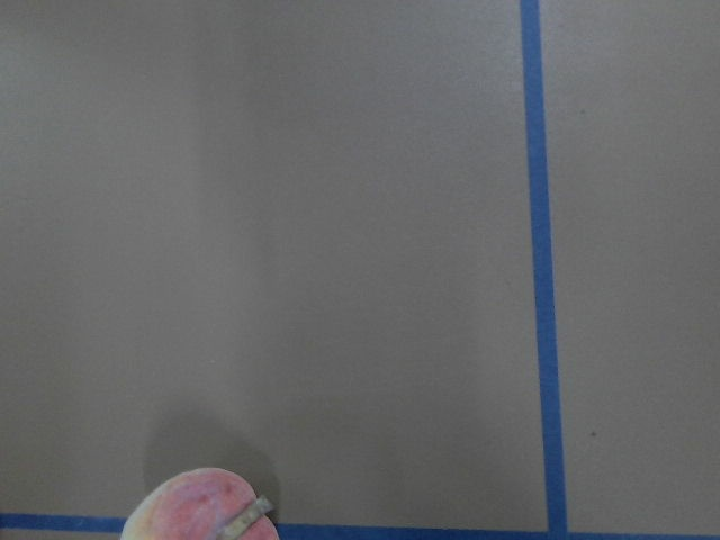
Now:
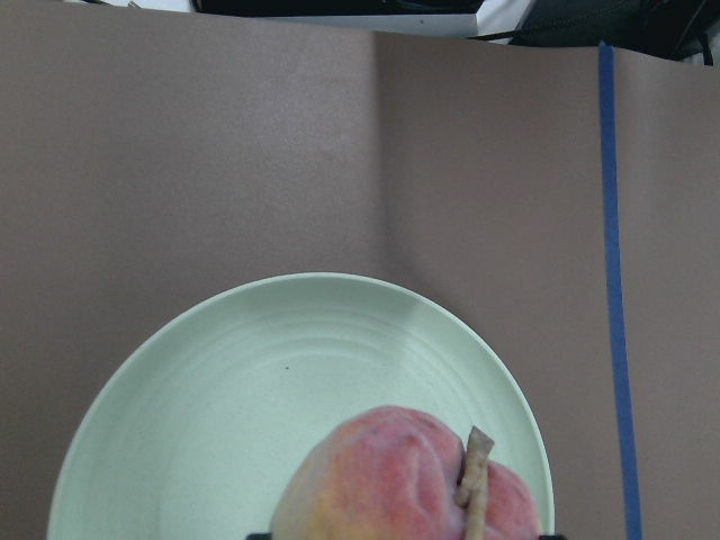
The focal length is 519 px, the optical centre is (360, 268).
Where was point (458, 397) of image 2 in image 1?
out of view
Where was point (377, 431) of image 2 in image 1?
moved
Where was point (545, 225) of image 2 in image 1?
out of view
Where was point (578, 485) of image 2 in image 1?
out of view
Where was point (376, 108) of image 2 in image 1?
out of view
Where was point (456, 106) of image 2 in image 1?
out of view
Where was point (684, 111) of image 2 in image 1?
out of view
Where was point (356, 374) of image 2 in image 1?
out of view
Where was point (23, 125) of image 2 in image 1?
out of view
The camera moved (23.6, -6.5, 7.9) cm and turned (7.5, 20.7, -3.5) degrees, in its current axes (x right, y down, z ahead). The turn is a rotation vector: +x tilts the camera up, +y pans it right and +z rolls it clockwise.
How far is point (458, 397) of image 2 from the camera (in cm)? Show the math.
In image 1: out of view, so can't triangulate
Estimated depth ≈ 27.3 cm
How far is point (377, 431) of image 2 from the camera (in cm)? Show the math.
In image 1: it moved, so can't triangulate
Estimated depth ≈ 15.8 cm
